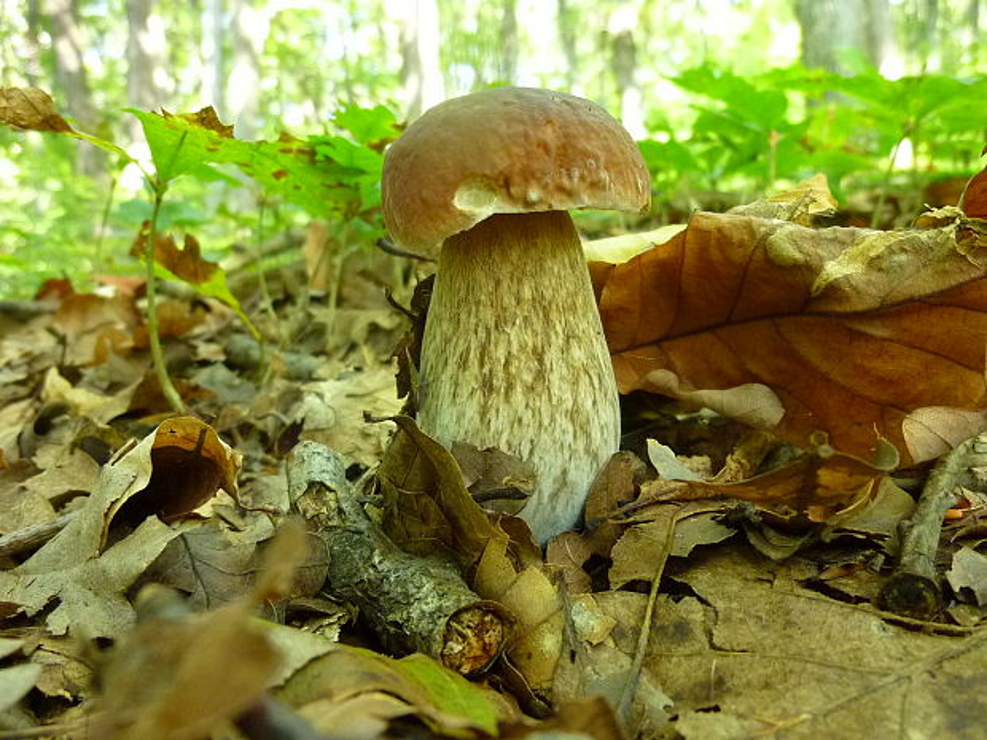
1. quick q: the broken stick @ 394,573 under 17 centimeters from the cam?
no
2. How far away does the large brown oak leaf @ 809,331 sit from the point where this was shot? I need it in cm.
around 28.6 centimeters
3. How far does the mushroom @ 516,279 lie from the point of view of this shot? I need it in cm.
around 28.0 centimeters
4. Which is more close to camera, the dry brown leaf @ 788,486 or the thick mushroom stem @ 521,358?
the dry brown leaf
5. Please report the distance between the lens and the brown mushroom cap. I need it in cm.
around 24.1 centimeters
6. Compute the depth of the spot at pixel 833,400 in camera coordinates. I need it in cm.
around 28.4 centimeters
7. Say the depth of the spot at pixel 868,545. I need it in cm.
around 25.0 centimeters
